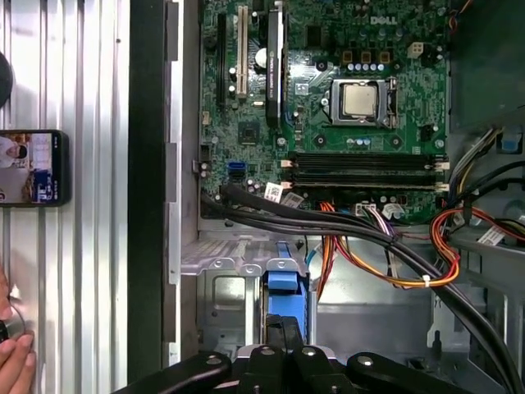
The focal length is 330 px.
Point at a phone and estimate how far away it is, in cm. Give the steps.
Location: (34, 167)
Edges: (35, 130), (35, 205)
Size in pixels = 205 − 130 = 75 px
Actual size ≈ 7.8 cm
Distance from the camera = focal length × actual size ÷ size in pixels = 330 × 7.8 ÷ 75 = 34.3 cm
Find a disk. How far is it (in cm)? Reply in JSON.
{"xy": [283, 288], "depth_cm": 18.2}
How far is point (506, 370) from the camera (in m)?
0.209
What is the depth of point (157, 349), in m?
0.169
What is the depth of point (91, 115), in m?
0.344
